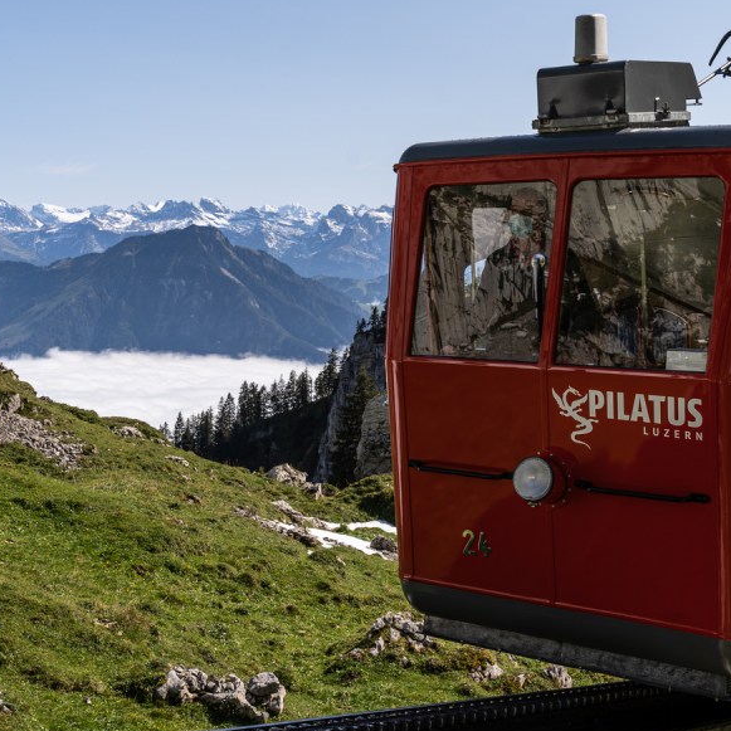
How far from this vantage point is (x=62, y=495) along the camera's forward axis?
2660 cm

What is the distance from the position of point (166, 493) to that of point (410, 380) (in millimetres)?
28542

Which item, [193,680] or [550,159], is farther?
[193,680]

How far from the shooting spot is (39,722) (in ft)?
43.3

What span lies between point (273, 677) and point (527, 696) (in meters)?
6.17

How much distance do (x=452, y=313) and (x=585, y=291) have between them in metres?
1.13

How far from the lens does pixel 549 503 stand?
778cm

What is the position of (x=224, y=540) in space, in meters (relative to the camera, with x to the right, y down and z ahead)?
(-3.84, 4.76, 28.11)

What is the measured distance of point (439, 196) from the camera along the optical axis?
8336 millimetres

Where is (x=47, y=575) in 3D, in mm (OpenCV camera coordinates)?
(-6215, 4101, 20106)

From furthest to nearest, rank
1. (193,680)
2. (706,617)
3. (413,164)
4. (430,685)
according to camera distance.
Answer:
1. (430,685)
2. (193,680)
3. (413,164)
4. (706,617)

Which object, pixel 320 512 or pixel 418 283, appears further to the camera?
pixel 320 512

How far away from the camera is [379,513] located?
49784 millimetres

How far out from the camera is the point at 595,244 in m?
7.61

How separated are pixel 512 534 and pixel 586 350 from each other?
1.58 meters

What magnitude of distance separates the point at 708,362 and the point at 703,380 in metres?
0.13

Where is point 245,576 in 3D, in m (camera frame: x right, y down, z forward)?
(-2.81, 4.97, 24.31)

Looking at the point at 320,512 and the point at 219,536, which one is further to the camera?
the point at 320,512

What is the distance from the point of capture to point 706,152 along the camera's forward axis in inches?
282

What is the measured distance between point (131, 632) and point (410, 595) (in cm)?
995

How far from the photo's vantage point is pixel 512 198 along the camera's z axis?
799cm

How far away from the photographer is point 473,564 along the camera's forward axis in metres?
8.40

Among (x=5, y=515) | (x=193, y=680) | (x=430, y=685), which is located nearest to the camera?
(x=193, y=680)
